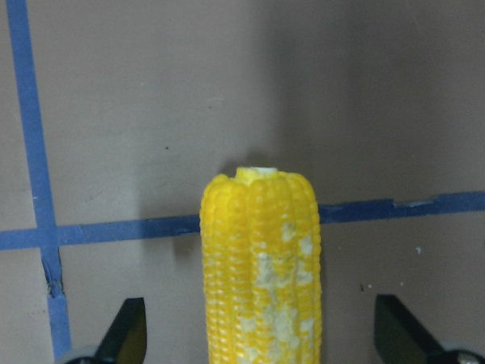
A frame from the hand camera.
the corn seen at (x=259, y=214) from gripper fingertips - 1.8 inches.
